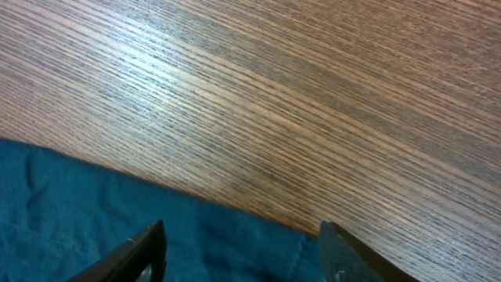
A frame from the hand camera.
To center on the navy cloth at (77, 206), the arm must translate left.
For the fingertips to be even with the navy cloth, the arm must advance 0.03m.
